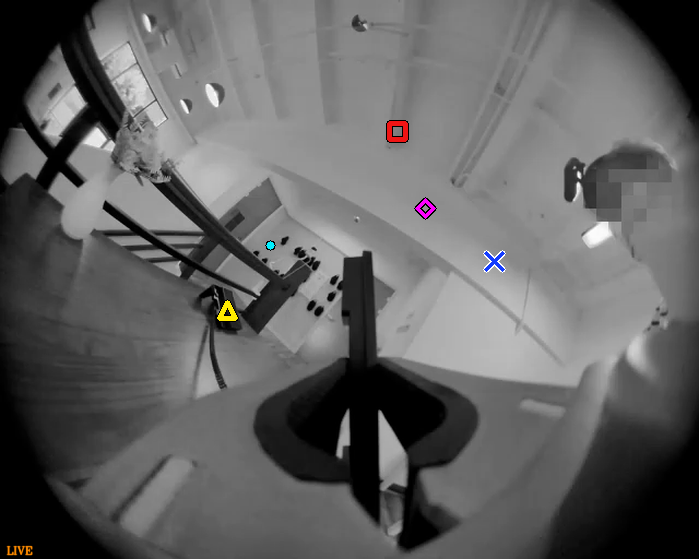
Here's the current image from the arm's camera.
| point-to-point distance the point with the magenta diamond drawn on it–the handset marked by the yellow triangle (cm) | 234 |
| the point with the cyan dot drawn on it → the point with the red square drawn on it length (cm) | 403 |
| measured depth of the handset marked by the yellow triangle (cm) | 65 |
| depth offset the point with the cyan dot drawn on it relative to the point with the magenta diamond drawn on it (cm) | 218 |
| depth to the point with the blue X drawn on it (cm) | 182 |
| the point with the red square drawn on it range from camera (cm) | 226 |
